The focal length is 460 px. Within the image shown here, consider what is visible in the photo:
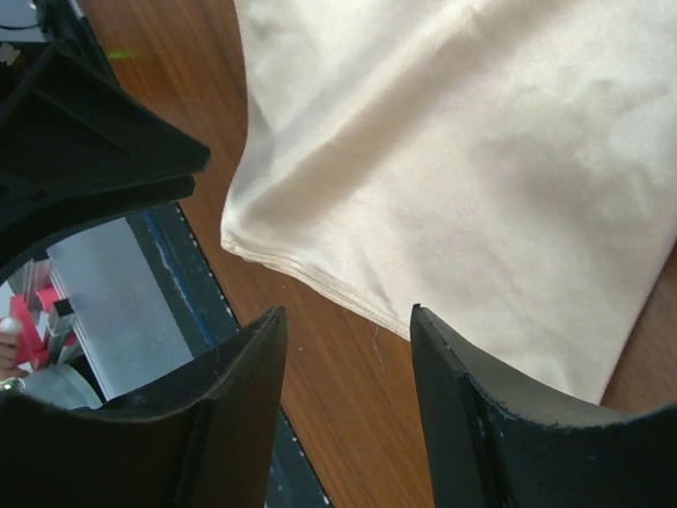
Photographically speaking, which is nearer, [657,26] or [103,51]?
[657,26]

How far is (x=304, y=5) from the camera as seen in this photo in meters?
0.241

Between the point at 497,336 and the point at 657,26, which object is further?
the point at 497,336

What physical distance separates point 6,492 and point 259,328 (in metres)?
0.085

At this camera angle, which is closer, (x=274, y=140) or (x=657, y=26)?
(x=657, y=26)

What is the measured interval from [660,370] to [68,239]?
2.424 feet

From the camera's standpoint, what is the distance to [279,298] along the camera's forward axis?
342mm

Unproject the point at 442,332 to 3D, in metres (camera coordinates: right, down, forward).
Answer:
(0.027, 0.020, 0.116)

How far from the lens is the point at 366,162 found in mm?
241

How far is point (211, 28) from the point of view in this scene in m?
0.306

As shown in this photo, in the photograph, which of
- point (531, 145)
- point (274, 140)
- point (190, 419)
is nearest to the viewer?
point (190, 419)

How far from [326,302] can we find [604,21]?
0.213 m

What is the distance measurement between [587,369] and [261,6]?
0.830 ft

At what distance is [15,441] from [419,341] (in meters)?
0.104

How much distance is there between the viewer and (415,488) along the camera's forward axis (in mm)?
294

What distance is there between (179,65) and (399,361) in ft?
0.886

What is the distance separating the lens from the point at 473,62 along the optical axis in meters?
0.185

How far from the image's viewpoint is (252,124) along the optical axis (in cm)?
30.1

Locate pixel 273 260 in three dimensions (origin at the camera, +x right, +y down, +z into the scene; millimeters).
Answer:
(-46, 5, 324)

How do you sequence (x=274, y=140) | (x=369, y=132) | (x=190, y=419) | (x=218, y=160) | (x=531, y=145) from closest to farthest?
(x=190, y=419), (x=531, y=145), (x=369, y=132), (x=274, y=140), (x=218, y=160)

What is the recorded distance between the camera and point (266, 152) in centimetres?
30.0

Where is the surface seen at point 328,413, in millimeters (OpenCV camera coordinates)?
(-7, 120, 342)

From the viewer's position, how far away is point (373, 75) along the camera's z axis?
0.222 m
